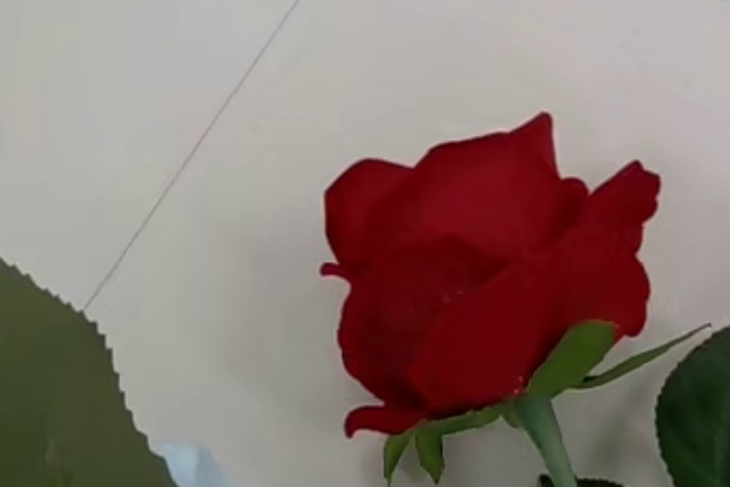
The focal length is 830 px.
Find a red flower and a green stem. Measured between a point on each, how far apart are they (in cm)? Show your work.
Red flower: at (460, 276), depth ~ 17.4 cm
Green stem: at (540, 420), depth ~ 18.9 cm
Difference across the image ~ 3.7 cm
Depth difference = 18.9 - 17.4 = 1.5 cm
Distance = sqrt(difference across the image**2 + depth difference**2) = sqrt(3.7**2 + 1.5**2) = 4.0 cm
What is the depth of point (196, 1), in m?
0.276
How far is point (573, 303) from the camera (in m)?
0.172
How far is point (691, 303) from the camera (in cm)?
22.9
